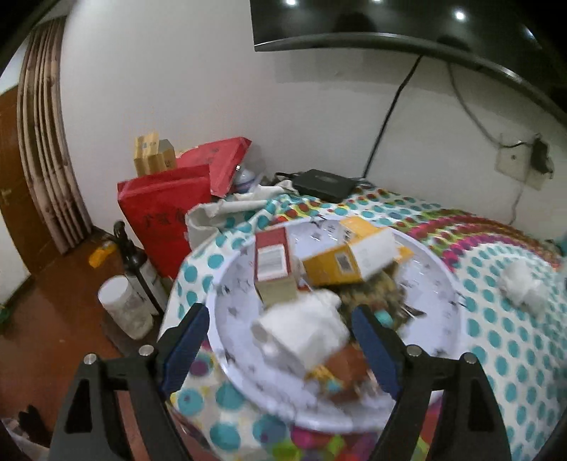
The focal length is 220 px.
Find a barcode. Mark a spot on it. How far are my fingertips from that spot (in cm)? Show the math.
Where the fingertips would meet: pixel (279, 301), depth ≈ 13.1 cm
Barcode: pixel (270, 261), depth ≈ 16.4 cm
Forward = object depth − fingertip depth = 16.4 − 13.1 = 3.3 cm
Right of the fingertips ≈ -0.7 cm
Down from the fingertips ≈ -2.2 cm
Straight-line distance = √(forward² + right² + down²) = √(3.3² + (-0.7)² + (-2.2)²) = 4.0 cm
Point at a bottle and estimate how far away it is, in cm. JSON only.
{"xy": [140, 272], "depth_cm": 31.9}
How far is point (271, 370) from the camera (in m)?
0.15
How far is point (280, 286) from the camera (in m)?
0.16
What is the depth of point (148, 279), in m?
0.33
